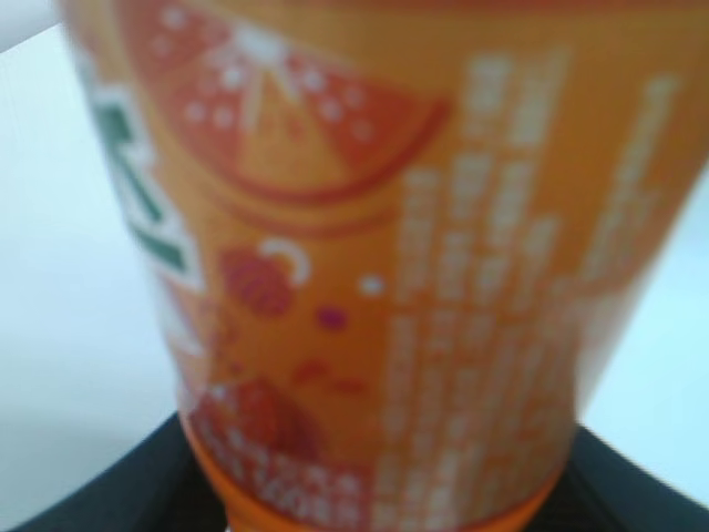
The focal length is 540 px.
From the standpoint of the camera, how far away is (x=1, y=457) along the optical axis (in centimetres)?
16.5

